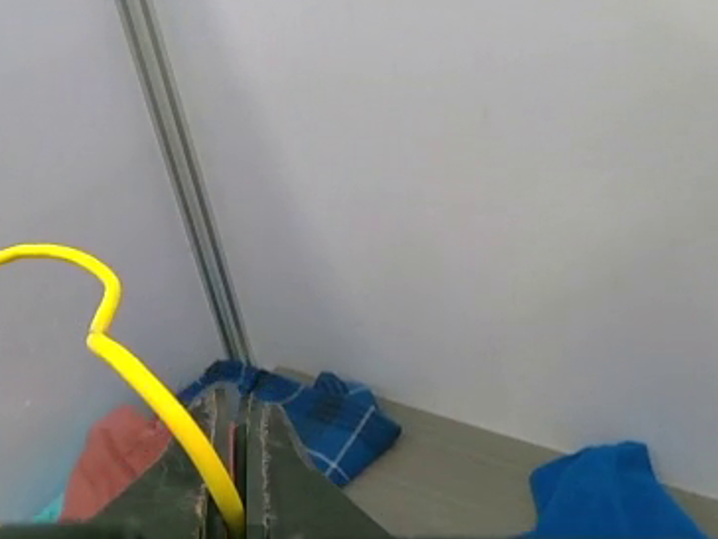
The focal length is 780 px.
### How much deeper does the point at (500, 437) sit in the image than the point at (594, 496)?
approximately 159 millimetres

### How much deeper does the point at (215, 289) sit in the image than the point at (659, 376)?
approximately 276 millimetres

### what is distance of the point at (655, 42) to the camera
approximately 603 millimetres

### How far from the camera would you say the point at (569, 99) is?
approximately 658 millimetres

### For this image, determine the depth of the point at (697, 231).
approximately 658 millimetres

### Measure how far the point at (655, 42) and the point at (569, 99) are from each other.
approximately 77 millimetres

